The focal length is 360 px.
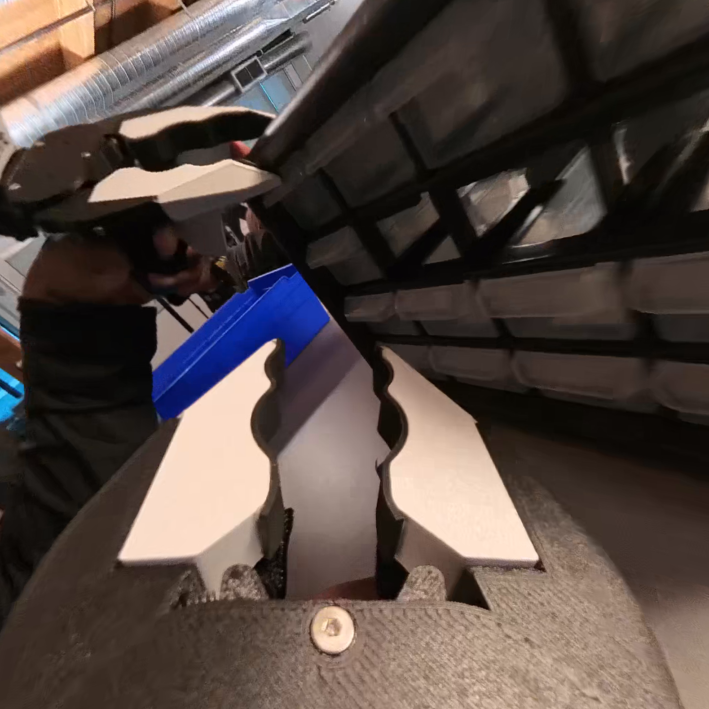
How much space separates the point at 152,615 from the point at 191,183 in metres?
0.199

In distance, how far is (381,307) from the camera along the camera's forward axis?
238 millimetres

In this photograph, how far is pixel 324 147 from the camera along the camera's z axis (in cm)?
16.6

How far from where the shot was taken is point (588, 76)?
10.3cm

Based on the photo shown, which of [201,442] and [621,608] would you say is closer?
[621,608]

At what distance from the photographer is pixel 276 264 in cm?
221.0

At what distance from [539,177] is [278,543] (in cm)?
15.9

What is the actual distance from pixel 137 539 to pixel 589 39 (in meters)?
0.150

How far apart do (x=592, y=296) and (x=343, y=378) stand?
0.296 metres

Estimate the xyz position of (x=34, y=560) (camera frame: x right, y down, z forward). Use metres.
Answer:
(-0.236, 0.152, 0.242)

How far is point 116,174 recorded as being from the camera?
0.202 meters

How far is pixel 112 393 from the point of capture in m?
0.270

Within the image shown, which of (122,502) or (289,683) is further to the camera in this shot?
(122,502)

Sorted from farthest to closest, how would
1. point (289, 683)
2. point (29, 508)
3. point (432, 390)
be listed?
1. point (29, 508)
2. point (432, 390)
3. point (289, 683)

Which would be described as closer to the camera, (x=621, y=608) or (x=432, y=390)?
(x=621, y=608)

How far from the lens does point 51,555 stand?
5.7 cm

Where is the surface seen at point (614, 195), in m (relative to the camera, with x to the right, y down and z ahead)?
(0.082, -0.049, 0.124)

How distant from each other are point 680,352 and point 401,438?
117 mm

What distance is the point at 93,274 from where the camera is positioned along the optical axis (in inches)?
9.26

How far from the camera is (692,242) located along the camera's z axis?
0.374 ft

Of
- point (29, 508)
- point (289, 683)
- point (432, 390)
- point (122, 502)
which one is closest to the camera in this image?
point (289, 683)

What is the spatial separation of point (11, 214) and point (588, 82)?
0.289m

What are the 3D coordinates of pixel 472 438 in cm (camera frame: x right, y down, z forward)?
(2.9, 2.1, 9.1)
